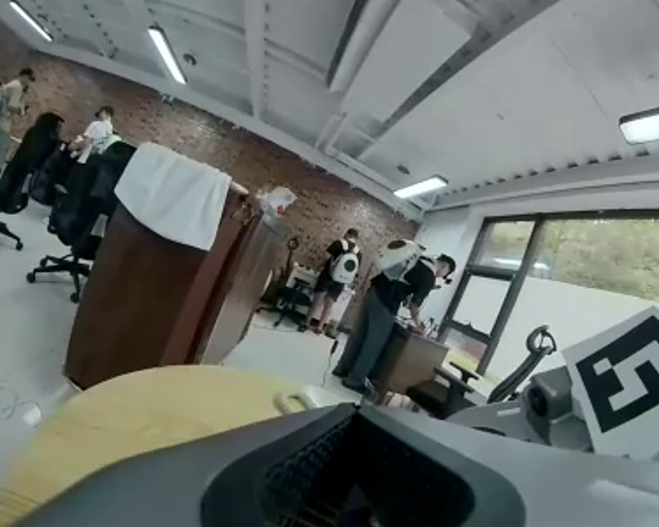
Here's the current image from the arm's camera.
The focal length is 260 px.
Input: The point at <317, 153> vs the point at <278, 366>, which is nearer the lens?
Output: point at <278, 366>
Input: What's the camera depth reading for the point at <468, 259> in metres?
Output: 3.52
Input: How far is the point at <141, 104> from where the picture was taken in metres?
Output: 3.61
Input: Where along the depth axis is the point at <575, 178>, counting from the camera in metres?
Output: 1.92
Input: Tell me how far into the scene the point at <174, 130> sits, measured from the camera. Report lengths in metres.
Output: 3.77
